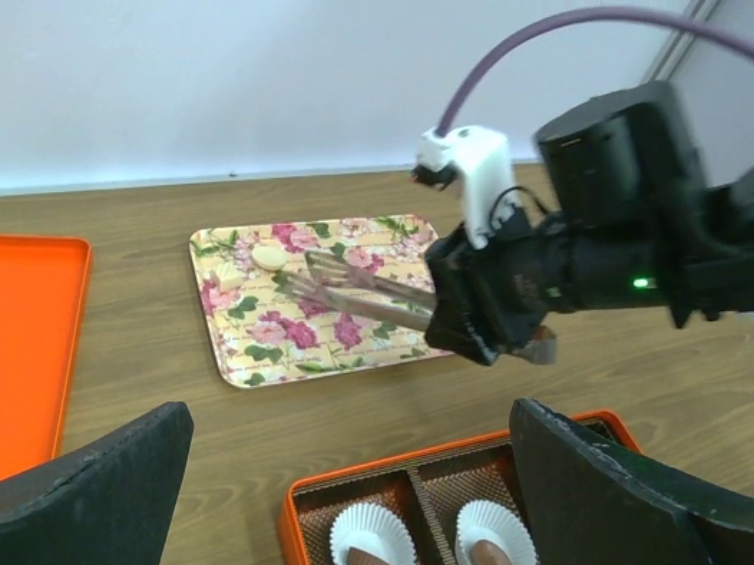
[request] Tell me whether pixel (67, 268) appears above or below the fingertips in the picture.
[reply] above
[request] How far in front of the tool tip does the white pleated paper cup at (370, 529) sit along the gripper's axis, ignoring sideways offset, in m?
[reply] 0.091
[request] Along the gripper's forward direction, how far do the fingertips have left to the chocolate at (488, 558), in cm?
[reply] 7.3
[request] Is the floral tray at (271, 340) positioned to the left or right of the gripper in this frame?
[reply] left
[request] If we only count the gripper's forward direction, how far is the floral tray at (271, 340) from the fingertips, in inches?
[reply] 11.0
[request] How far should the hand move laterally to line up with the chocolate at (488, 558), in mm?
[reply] 109 to the right
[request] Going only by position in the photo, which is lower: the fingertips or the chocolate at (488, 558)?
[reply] the chocolate at (488, 558)
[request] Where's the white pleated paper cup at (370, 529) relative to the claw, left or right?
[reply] right
